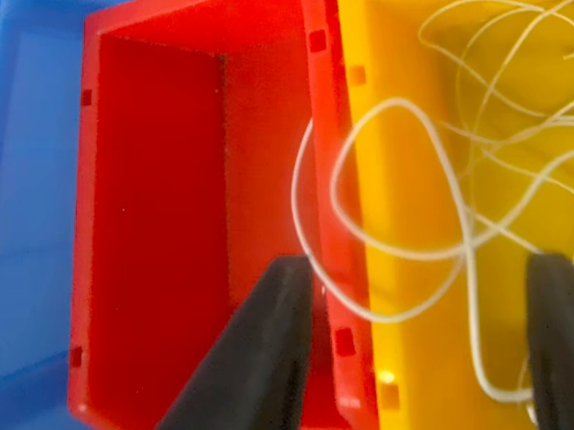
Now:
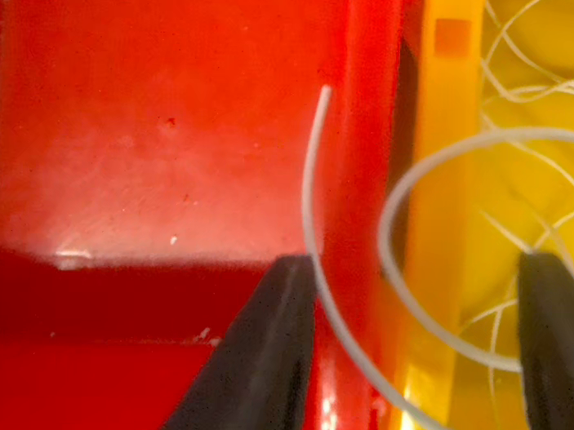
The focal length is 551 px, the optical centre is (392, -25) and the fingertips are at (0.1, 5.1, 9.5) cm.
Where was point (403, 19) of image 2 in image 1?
[340, 79]
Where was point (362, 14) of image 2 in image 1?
[315, 77]
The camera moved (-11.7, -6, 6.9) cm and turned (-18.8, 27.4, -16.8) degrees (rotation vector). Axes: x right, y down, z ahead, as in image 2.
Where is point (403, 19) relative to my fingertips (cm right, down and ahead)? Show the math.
Match in image 1: (340, 79)
Lens distortion: small
Without the rotation = (340, 79) rotated by (18.8, -27.4, 16.8) degrees = (33, -170)
Parallax in x = 33 - 403 = -370 px
Pixels from centre = 33 - 392 = -359 px
Depth = (focal length * move right - pixels from centre * move ahead) / parallax = (551 * (-11.7) - (-359) * 6.9) / (-370) = (-6446.7 - (-2477.1)) / (-370) = -3969.6 / (-370) = 10.7 cm
Right of the camera = (x - centre x) * depth / focal length = (403 - 392) * 10.7 / 551 = 0.2 cm
Down from the camera = (y - centre y) * depth / focal length = (19 - (-25)) * 10.7 / 551 = 0.9 cm
From the fingertips = (right, down, depth) - fingertips = (0.2, 0.9, 10.7) - (0.1, 5.1, 9.5) = (0.1, -4.2, 1.2) cm
Is that point where the fingertips would close? no
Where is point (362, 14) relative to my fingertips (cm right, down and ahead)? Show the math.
Match in image 1: (315, 77)
Lens distortion: small
Without the rotation = (315, 77) rotated by (18.8, -27.4, 16.8) degrees = (-2, -183)
Parallax in x = -2 - 362 = -364 px
Pixels from centre = -2 - 392 = -394 px
Depth = (focal length * move right - pixels from centre * move ahead) / parallax = (551 * (-11.7) - (-394) * 6.9) / (-364) = (-6446.7 - (-2718.6)) / (-364) = -3728.1 / (-364) = 10.2 cm
Right of the camera = (x - centre x) * depth / focal length = (362 - 392) * 10.2 / 551 = -0.6 cm
Down from the camera = (y - centre y) * depth / focal length = (14 - (-25)) * 10.2 / 551 = 0.7 cm
From the fingertips = (right, down, depth) - fingertips = (-0.6, 0.7, 10.2) - (0.1, 5.1, 9.5) = (-0.7, -4.4, 0.7) cm
Is that point where the fingertips would close? no
